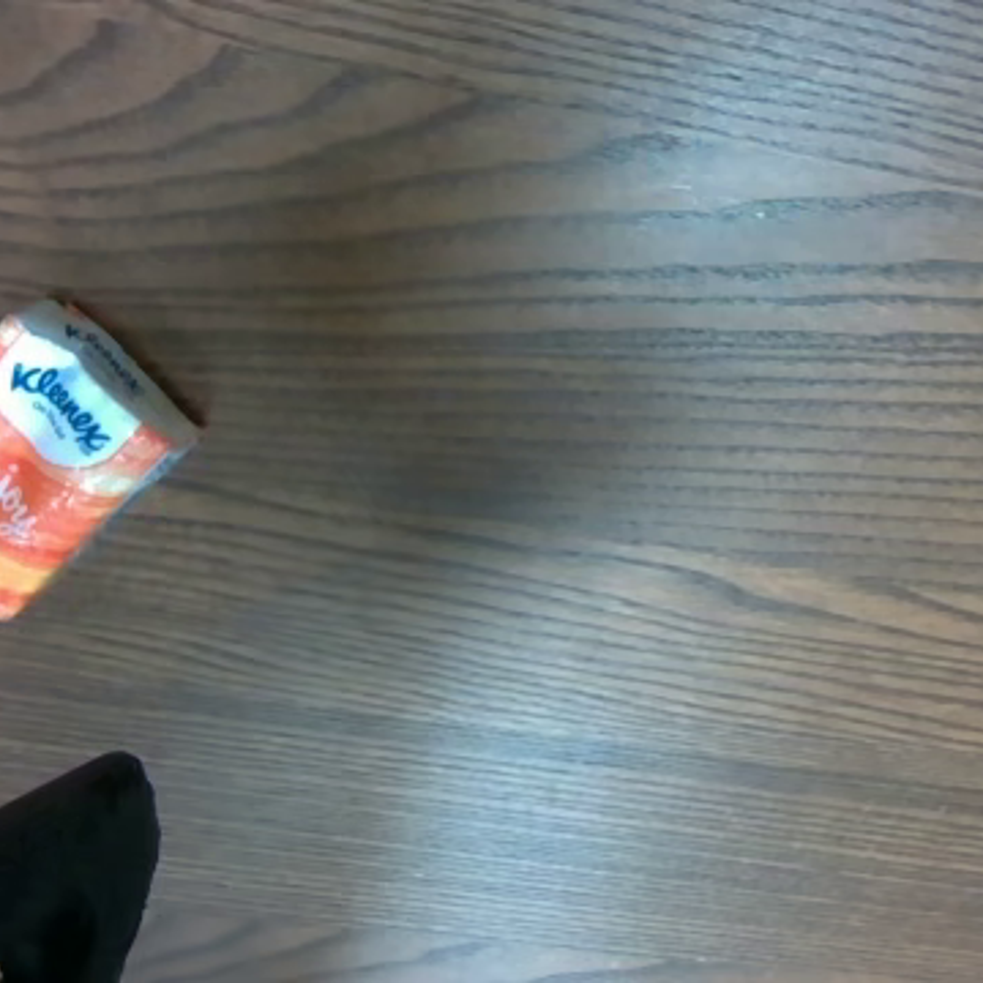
Input: lateral offset of the orange packet @ (x=47, y=432) from the gripper fingers? Reply in plain English.
Output: 5.8 inches to the left to line up with the orange packet @ (x=47, y=432).
Input: How far forward until the jaws are level with the orange packet @ (x=47, y=432)? Answer in a sentence.
Output: That'd be 5.6 inches.
